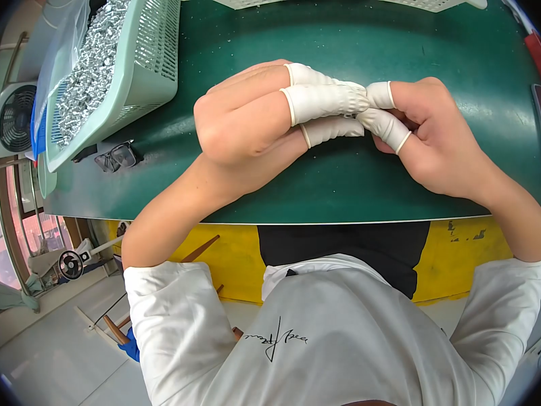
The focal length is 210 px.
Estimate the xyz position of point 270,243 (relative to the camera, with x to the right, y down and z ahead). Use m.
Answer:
(0.000, 0.100, 0.508)

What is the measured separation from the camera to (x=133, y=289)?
0.761 ft

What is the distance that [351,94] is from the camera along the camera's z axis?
9.5 centimetres

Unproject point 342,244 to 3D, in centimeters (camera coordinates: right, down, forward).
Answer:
(16.7, 9.6, 45.4)

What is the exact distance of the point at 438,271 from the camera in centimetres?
93.0

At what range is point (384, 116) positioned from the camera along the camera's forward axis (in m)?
0.122

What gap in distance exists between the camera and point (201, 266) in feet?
1.046

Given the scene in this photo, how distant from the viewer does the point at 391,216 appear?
0.193m

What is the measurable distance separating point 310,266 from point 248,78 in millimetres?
432

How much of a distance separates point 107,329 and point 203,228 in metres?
1.029

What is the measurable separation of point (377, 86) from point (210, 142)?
11.6 cm

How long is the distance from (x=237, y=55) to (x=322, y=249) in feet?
1.376

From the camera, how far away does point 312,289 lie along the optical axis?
32.4 centimetres

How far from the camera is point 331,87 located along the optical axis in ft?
0.297

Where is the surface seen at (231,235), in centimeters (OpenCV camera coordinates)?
(-23.8, 19.7, 125.3)

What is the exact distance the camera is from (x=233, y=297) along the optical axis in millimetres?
1518

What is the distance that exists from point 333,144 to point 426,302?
145.9 centimetres
